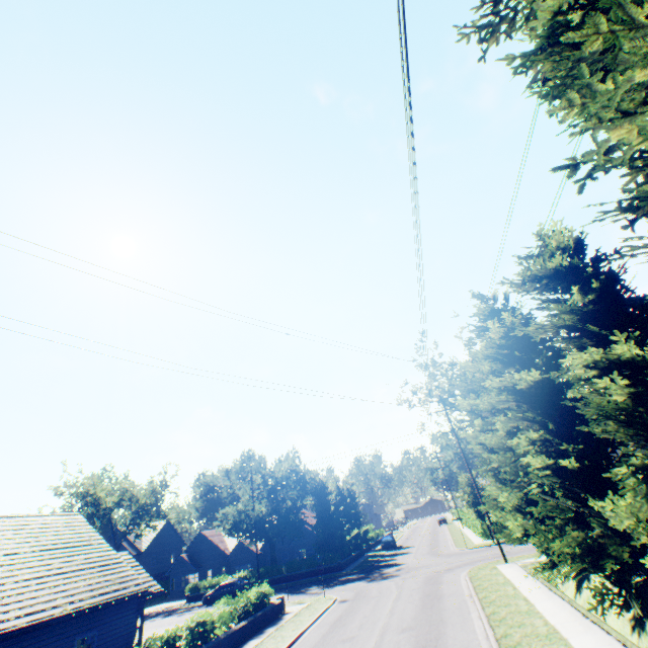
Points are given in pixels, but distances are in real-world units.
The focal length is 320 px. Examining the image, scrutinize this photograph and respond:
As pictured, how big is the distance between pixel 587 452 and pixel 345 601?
1862 centimetres

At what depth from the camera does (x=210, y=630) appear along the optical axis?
16719 mm

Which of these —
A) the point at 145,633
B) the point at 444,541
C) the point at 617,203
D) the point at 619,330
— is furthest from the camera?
the point at 444,541

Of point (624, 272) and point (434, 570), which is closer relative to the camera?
point (624, 272)

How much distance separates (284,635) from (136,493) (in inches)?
1743

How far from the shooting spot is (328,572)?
116ft

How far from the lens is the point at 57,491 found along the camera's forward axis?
152 ft

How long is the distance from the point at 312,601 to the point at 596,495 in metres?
21.2

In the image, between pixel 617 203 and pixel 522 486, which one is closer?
pixel 617 203

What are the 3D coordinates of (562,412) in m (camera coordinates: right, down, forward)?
(8.73, 3.24, 11.86)

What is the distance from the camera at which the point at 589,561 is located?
957 cm

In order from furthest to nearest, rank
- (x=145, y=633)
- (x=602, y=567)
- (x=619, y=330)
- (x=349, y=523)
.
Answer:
(x=349, y=523), (x=145, y=633), (x=602, y=567), (x=619, y=330)

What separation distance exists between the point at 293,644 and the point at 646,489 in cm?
1701

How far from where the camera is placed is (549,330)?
8492mm

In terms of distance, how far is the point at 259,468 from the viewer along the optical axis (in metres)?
43.9

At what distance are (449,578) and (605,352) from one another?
69.5ft

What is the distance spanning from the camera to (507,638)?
10.6 meters

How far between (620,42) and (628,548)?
12.0 m

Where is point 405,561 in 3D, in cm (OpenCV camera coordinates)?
(803, 2340, 3194)

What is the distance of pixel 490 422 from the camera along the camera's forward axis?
17.5 m

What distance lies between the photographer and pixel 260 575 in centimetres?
3759

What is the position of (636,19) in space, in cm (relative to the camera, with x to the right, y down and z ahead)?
(321, -313, 333)

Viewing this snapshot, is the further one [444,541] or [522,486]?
[444,541]
